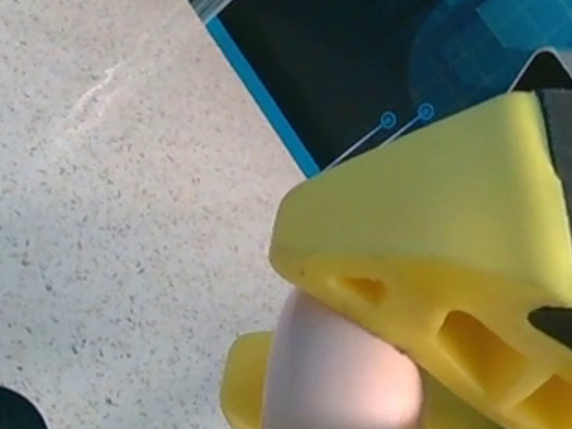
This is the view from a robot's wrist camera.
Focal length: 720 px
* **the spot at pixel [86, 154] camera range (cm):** 49.0
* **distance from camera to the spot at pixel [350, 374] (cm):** 8.8
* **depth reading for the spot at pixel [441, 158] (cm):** 9.2
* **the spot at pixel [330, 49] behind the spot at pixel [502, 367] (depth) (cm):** 71.5
